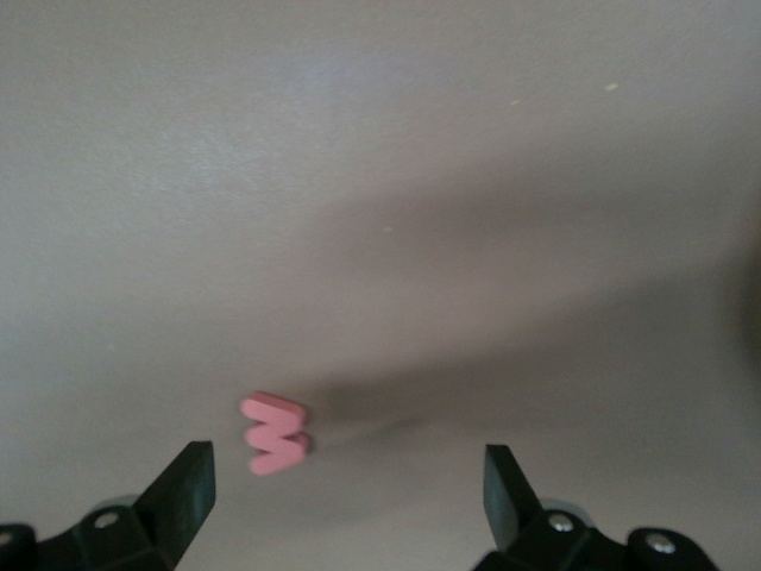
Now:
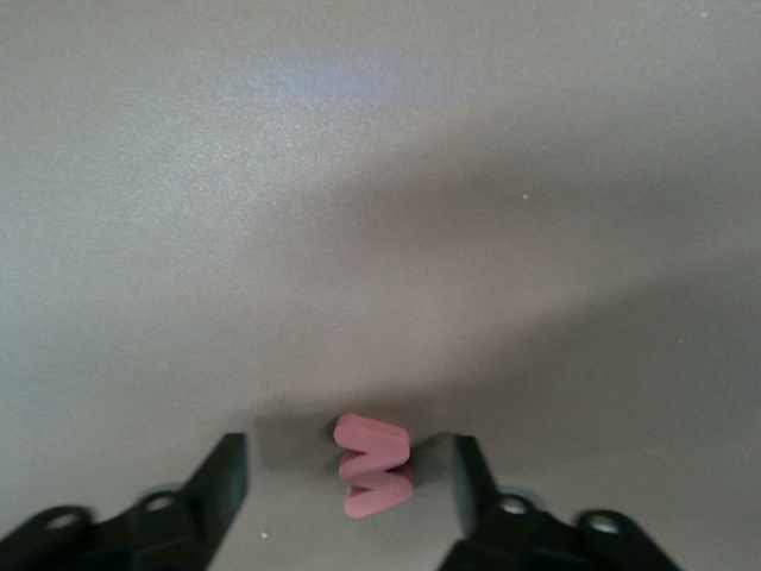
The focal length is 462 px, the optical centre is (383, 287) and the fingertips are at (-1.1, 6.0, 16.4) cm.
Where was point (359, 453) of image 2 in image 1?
[261, 423]
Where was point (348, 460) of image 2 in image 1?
[252, 429]
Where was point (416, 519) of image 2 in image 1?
[308, 479]
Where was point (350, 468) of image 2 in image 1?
[253, 434]
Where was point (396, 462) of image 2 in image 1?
[290, 431]
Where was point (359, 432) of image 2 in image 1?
[262, 407]
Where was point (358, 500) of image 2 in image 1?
[261, 460]
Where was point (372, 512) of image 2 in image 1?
[273, 471]
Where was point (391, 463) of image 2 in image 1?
[286, 432]
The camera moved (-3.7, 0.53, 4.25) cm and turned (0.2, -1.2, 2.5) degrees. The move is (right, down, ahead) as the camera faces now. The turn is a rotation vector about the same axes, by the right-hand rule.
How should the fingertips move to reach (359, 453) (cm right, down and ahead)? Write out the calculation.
Match in image 1: (261, 423)
Lens distortion: small
With the camera's turn undone = (261, 423) rotated by (-0.2, 1.2, -2.5) degrees = (277, 429)
Disparity in x = 277 - 359 = -82 px
Pixels from centre = 277 - 383 = -106 px
Depth = (focal length · move right - pixels from centre · move ahead) / disparity = (462 · (-3.7) - (-106) · 4.25) / (-82) = (-1709.4 - (-450.5)) / (-82) = -1258.9 / (-82) = 15.4 cm
Right of the camera = (x - centre x) · depth / focal length = (359 - 383) · 15.4 / 462 = -0.8 cm
Down from the camera = (y - centre y) · depth / focal length = (453 - 287) · 15.4 / 462 = 5.5 cm
From the fingertips = (right, down, depth) - fingertips = (-0.8, 5.5, 15.4) - (-1.1, 6.0, 16.4) = (0.3, -0.5, -1.0) cm
Between the fingers? yes
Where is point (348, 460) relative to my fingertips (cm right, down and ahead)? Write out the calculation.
Match in image 1: (252, 429)
Lens distortion: small
With the camera's turn undone = (252, 429) rotated by (-0.2, 1.2, -2.5) degrees = (269, 435)
Disparity in x = 269 - 348 = -79 px
Pixels from centre = 269 - 383 = -114 px
Depth = (focal length · move right - pixels from centre · move ahead) / disparity = (462 · (-3.7) - (-114) · 4.25) / (-79) = (-1709.4 - (-484.5)) / (-79) = -1224.9 / (-79) = 15.5 cm
Right of the camera = (x - centre x) · depth / focal length = (348 - 383) · 15.5 / 462 = -1.2 cm
Down from the camera = (y - centre y) · depth / focal length = (460 - 287) · 15.5 / 462 = 5.8 cm
From the fingertips = (right, down, depth) - fingertips = (-1.2, 5.8, 15.5) - (-1.1, 6.0, 16.4) = (-0.1, -0.2, -0.9) cm
Between the fingers? yes
